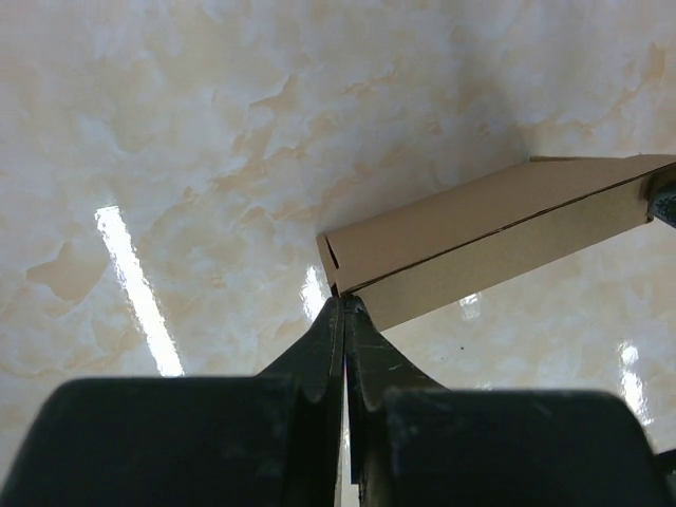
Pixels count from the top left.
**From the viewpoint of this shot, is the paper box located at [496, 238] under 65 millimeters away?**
nope

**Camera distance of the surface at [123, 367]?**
about 239 millimeters

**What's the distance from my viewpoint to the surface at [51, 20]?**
about 193 millimeters

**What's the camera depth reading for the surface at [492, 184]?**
about 217 millimeters

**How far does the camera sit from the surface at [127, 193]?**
about 216 millimeters

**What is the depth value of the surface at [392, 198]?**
about 235 millimeters

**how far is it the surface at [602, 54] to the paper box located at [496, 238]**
about 159 millimeters

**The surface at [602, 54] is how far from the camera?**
about 230 millimeters

